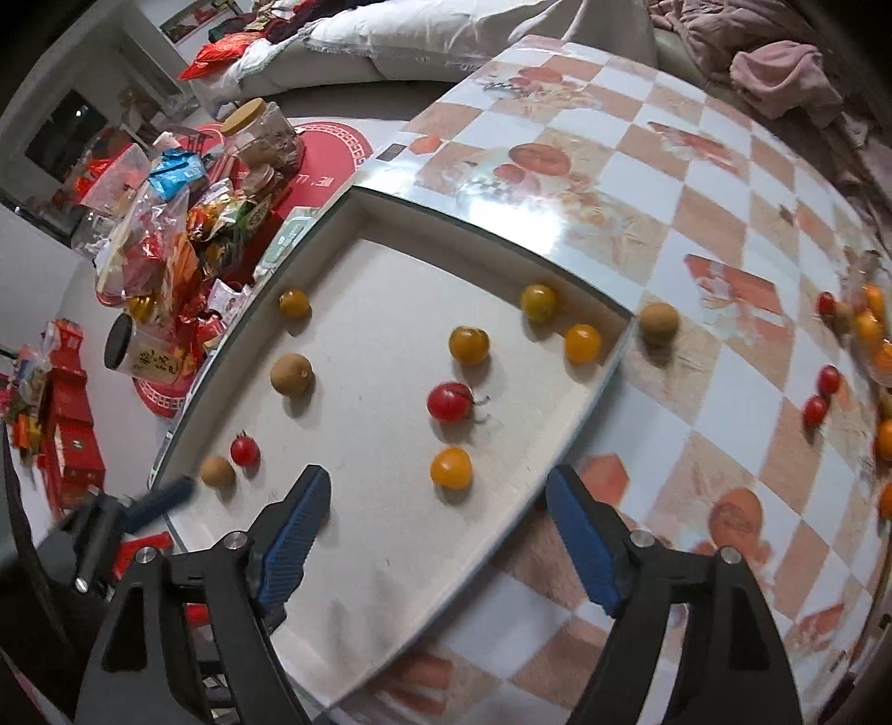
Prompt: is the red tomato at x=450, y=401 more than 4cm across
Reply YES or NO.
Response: NO

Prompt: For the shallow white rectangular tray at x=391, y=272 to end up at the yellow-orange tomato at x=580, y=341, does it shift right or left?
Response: Right

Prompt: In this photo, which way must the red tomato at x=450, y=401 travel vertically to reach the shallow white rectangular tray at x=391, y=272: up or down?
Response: Up

